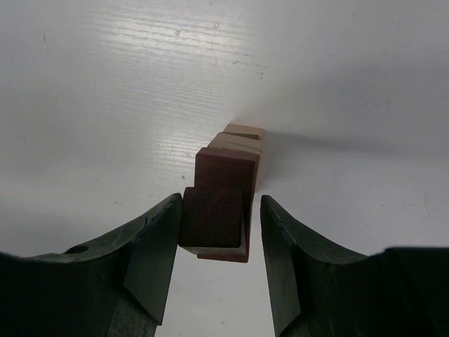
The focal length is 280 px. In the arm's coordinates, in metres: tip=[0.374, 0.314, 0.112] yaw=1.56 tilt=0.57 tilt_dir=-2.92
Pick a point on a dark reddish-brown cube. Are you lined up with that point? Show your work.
Dark reddish-brown cube: at (212, 217)
Going straight down, the gripper lands at: (220, 201)
Gap right in the image ≈ 0.000 m
Gap up in the image ≈ -0.001 m
Image right, in the arm's axes = (cos(yaw), sin(yaw)) = (cos(1.56), sin(1.56)) = (0.011, 1.000)
Image up, in the arm's axes = (-sin(yaw), cos(yaw)) = (-1.000, 0.011)
Move = gap right * image right + gap up * image up = 0.000 * (0.011, 1.000) + (-0.001) * (-1.000, 0.011) = (0.001, 0.000) m
Goal = tip + move = (0.374, 0.314) + (0.001, 0.000) = (0.375, 0.314) m
Distance to move = sqrt(0.001^2 + 0.000^2) = 0.001 m
Lined up (within 0.02 m)? 0.001 < 0.02, so yes
